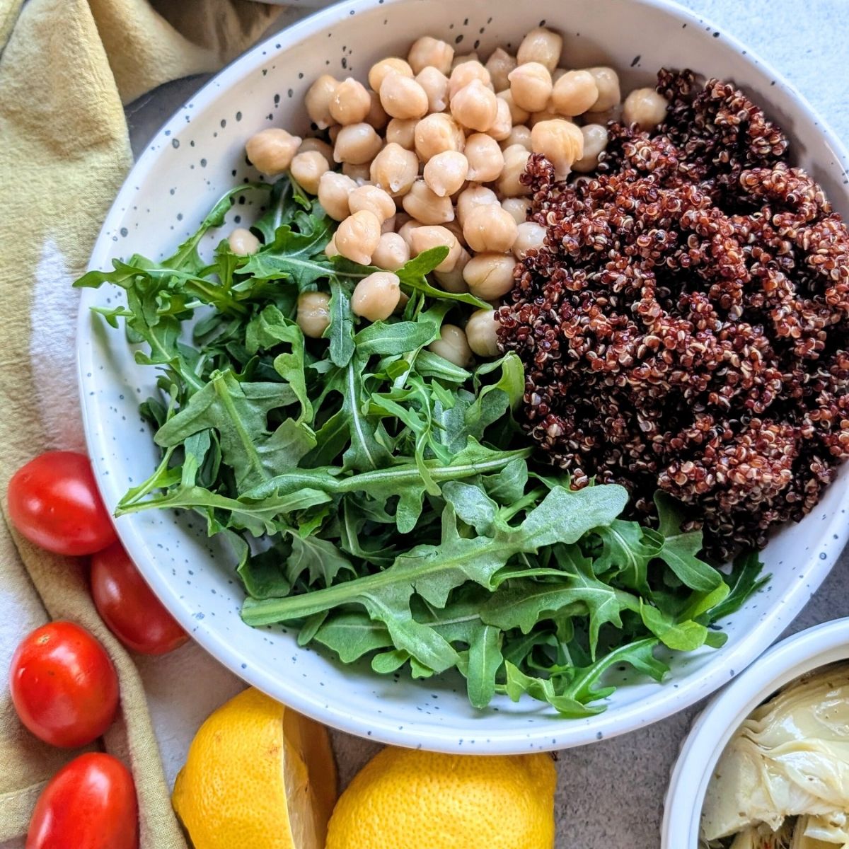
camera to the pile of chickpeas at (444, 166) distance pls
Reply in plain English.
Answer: I'd estimate 0.311 meters.
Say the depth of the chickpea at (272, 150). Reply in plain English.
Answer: The depth is 0.322 meters.
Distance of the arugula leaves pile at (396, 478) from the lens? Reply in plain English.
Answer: Looks like 0.300 meters.
